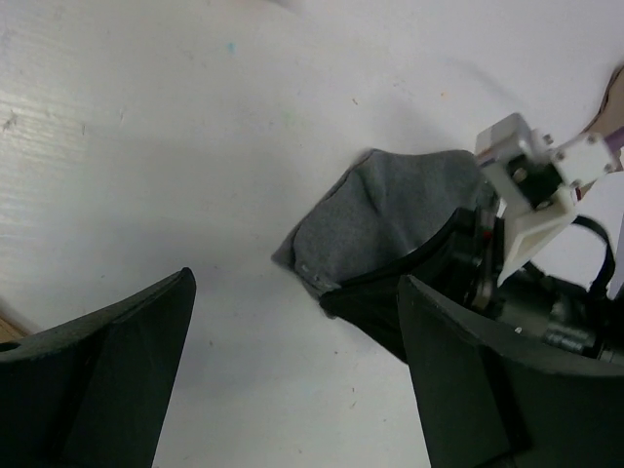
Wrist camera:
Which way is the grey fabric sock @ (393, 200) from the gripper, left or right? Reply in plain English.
Aligning the TCP with the grey fabric sock @ (393, 200) requires a shift to the right.
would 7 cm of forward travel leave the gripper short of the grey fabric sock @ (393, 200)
Yes
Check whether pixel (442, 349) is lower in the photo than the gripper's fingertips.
Yes.
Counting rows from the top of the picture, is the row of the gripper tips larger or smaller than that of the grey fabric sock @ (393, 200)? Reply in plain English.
The row number is larger for the gripper tips.
